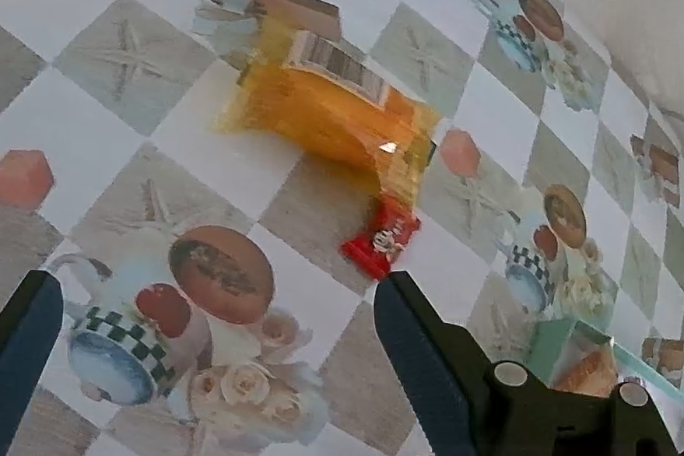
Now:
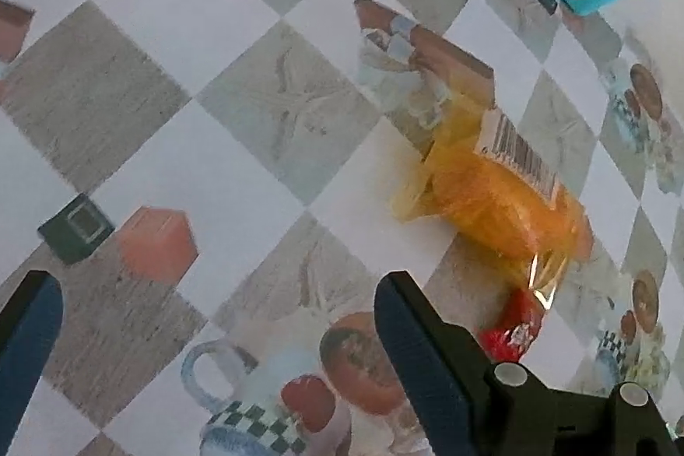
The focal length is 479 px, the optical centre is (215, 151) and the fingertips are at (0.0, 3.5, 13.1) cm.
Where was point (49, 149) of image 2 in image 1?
out of view
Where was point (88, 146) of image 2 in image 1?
out of view
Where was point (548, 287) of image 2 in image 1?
[403, 192]
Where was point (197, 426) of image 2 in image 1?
[63, 332]
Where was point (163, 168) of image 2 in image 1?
[26, 119]
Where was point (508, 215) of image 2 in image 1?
[330, 119]
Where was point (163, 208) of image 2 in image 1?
[26, 150]
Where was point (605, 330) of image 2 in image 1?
[512, 245]
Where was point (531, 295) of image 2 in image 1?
[394, 205]
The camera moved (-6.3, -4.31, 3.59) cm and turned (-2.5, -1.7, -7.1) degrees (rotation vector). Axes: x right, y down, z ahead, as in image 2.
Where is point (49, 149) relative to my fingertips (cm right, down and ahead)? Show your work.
Same point in image 1: out of view, so can't triangulate
Depth: about 18.2 cm
Right of the camera: about -6.6 cm
Down from the camera: about -0.1 cm
From the fingertips = (right, down, depth) - fingertips = (-6.6, -0.1, 18.2) - (0.0, 3.5, 13.1) = (-6.6, -3.6, 5.1) cm
Between the fingers? no
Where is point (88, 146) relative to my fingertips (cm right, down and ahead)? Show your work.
Same point in image 1: out of view, so can't triangulate
Depth: about 18.5 cm
Right of the camera = (x - centre x) * depth / focal length = (88 - 215) * 18.5 / 479 = -4.9 cm
Down from the camera = (y - centre y) * depth / focal length = (146 - 151) * 18.5 / 479 = -0.2 cm
From the fingertips = (right, down, depth) - fingertips = (-4.9, -0.2, 18.5) - (0.0, 3.5, 13.1) = (-4.9, -3.7, 5.4) cm
Between the fingers? no
